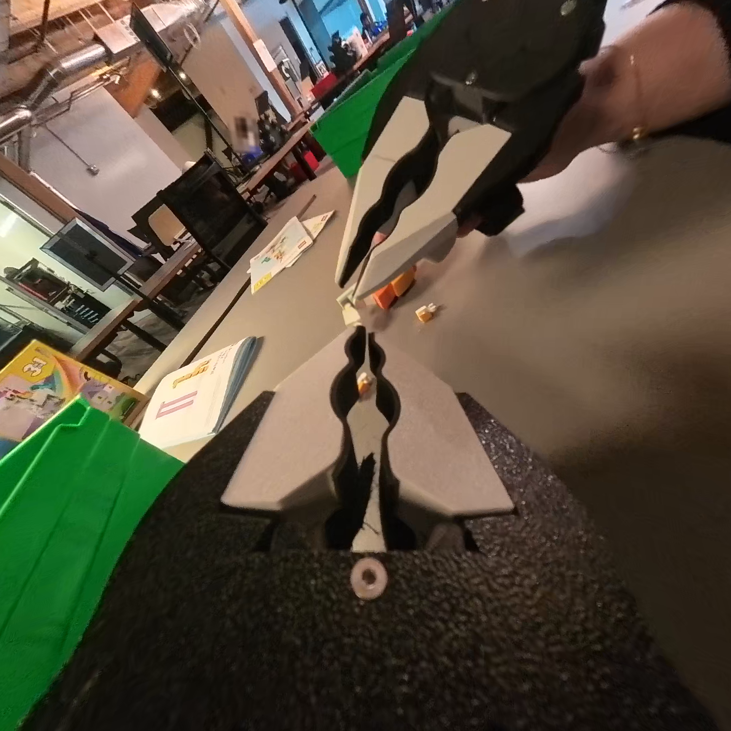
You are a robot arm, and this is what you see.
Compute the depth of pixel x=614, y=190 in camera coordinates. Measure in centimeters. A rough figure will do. Depth: 20 cm.
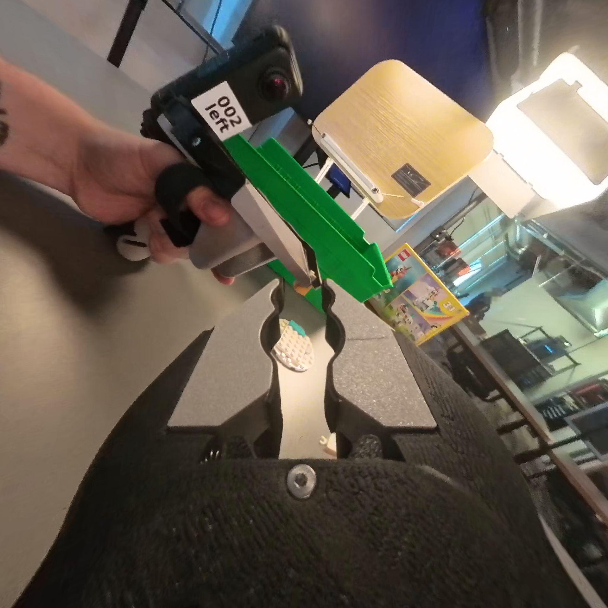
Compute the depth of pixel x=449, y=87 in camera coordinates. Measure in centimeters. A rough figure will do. Depth: 156 cm.
